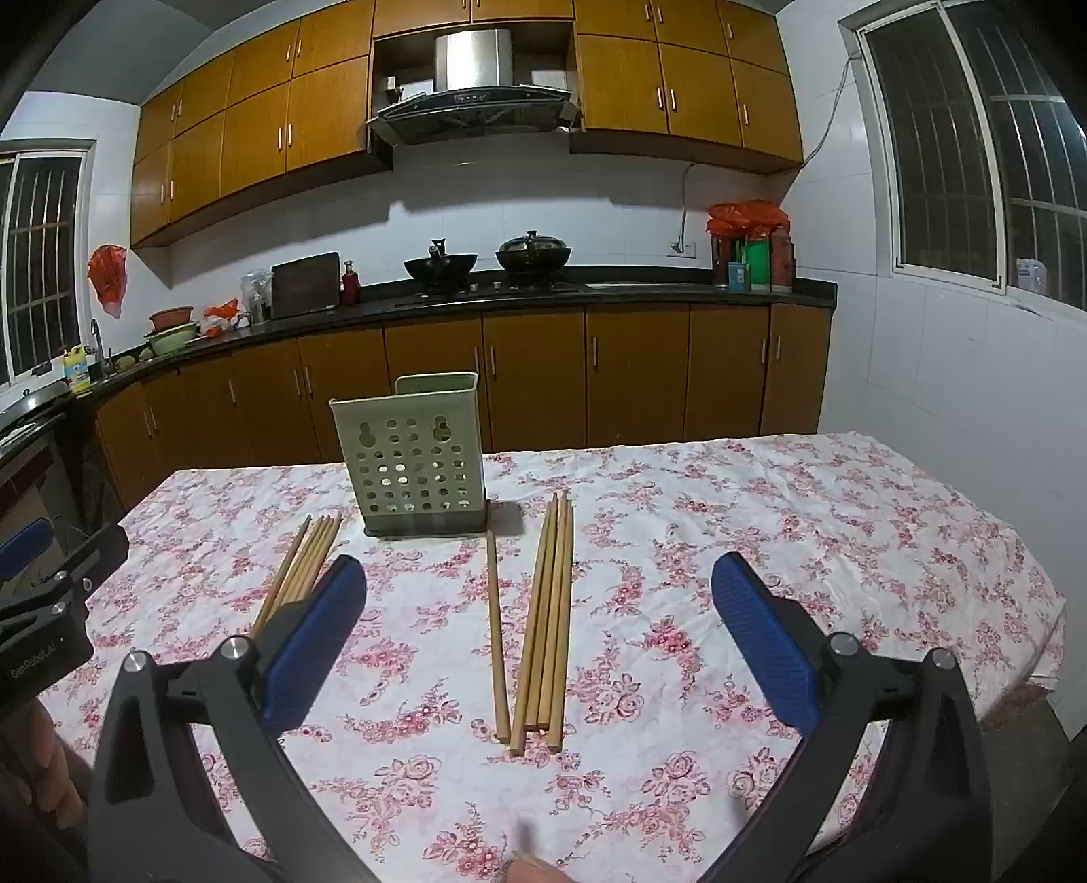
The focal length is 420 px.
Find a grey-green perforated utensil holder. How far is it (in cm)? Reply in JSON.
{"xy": [413, 449], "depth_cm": 36.3}
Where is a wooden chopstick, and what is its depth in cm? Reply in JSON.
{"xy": [492, 553], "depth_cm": 36.5}
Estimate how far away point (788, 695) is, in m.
0.065
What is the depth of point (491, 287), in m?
1.679
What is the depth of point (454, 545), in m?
0.382
